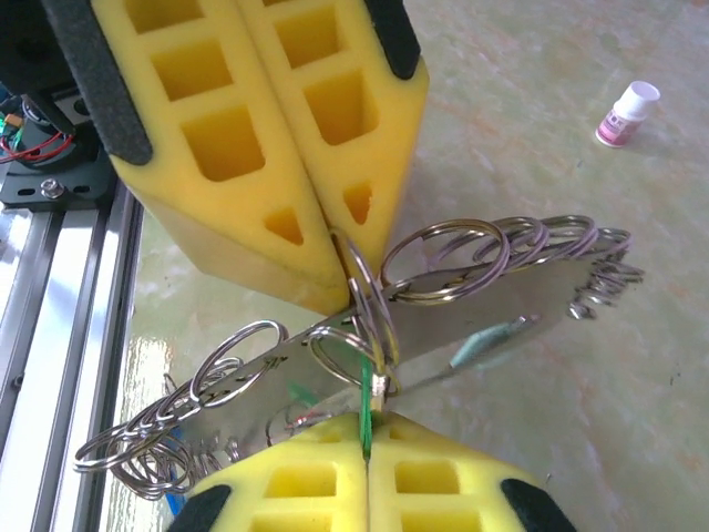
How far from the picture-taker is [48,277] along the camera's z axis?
0.892 ft

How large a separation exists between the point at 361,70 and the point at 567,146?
0.376 meters

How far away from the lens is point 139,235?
0.970ft

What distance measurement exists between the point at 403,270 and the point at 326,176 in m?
0.235

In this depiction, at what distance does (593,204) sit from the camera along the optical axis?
34.9cm

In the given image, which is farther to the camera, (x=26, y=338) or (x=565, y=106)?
(x=565, y=106)

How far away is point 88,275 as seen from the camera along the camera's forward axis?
10.83 inches

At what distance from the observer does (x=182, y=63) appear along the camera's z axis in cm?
6.5

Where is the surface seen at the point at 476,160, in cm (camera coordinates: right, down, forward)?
(10.1, -9.0, 36.5)

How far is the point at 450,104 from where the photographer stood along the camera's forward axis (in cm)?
40.2

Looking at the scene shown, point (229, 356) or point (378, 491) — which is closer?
point (378, 491)

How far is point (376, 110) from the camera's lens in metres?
0.070

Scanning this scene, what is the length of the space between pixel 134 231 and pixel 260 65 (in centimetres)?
27.0

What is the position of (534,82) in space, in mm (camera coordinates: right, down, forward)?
(180, -187, 435)

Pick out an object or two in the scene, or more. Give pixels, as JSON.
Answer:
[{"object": "keyring", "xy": [449, 296]}, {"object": "teal tag", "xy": [487, 339]}]

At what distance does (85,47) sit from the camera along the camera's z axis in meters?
0.064

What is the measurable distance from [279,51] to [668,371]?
1.029 feet

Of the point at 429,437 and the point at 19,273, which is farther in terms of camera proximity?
the point at 19,273
